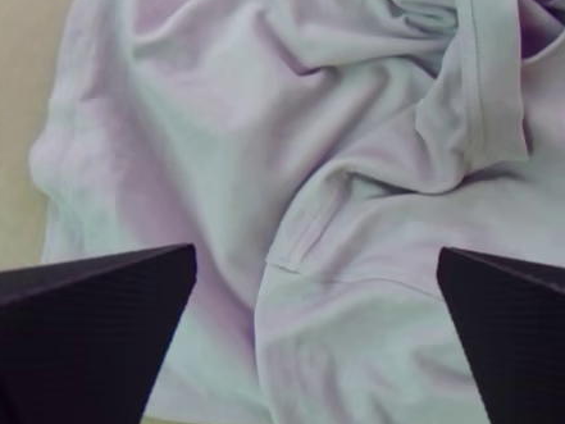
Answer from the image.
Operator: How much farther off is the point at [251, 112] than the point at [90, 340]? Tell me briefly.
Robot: Looks like 123 millimetres.
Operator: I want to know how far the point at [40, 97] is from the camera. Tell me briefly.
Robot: Around 220 millimetres.
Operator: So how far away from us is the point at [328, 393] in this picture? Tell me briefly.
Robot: Looks like 207 millimetres.
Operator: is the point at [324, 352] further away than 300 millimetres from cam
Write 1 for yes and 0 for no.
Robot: 0
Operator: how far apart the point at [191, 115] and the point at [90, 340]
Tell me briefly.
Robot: Roughly 140 millimetres in a straight line.
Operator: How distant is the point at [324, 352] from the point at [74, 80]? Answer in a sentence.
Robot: That's roughly 187 millimetres.
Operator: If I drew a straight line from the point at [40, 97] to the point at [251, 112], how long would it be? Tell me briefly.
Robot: Approximately 131 millimetres.
